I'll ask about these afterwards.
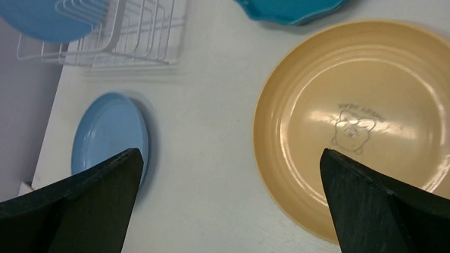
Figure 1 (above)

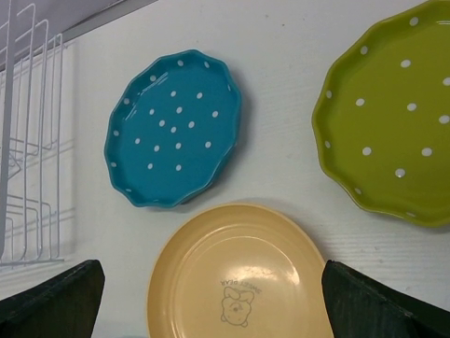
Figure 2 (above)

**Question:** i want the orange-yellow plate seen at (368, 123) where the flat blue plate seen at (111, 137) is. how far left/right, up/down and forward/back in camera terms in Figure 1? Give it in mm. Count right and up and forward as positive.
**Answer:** [-327, -33, +233]

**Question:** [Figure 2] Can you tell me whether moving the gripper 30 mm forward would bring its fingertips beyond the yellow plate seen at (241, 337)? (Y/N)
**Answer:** N.

